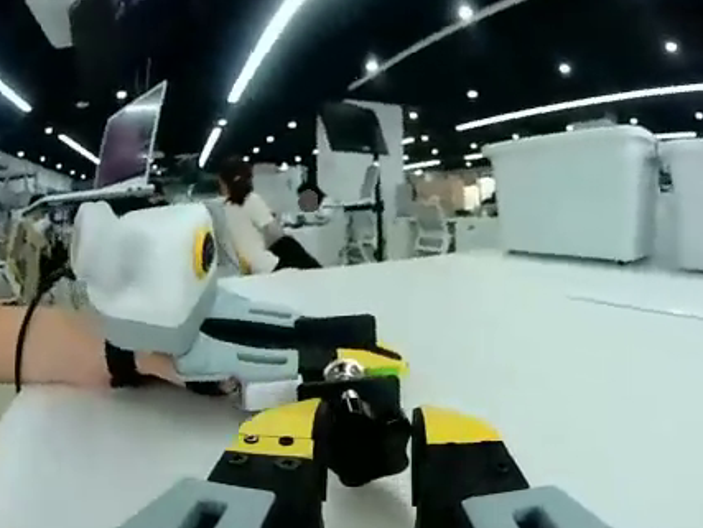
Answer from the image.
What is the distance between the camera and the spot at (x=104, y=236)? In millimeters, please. 129 mm
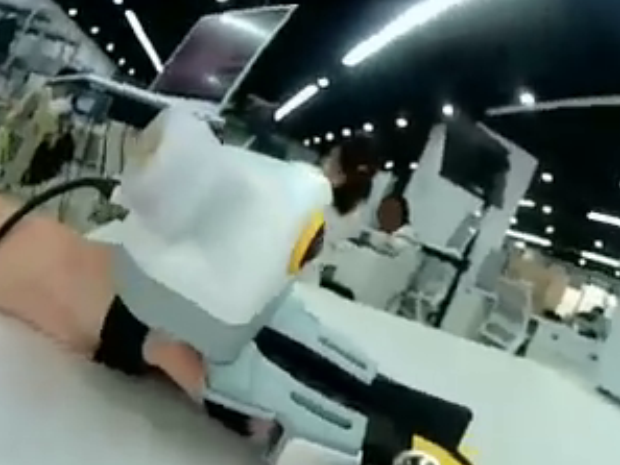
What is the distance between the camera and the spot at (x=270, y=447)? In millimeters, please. 159 mm
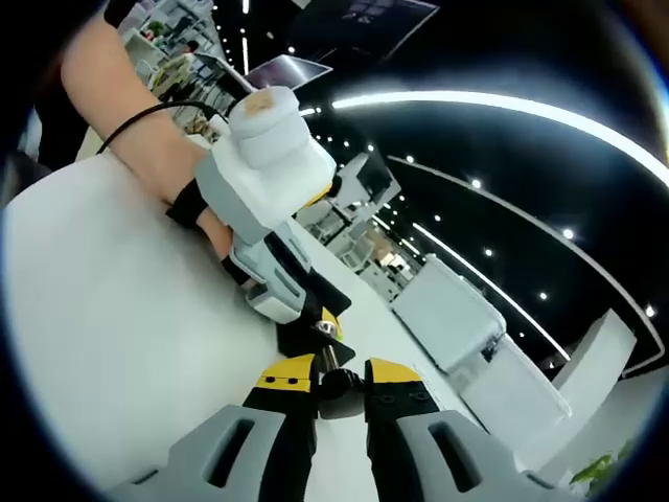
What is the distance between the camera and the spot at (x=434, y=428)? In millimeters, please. 49 mm
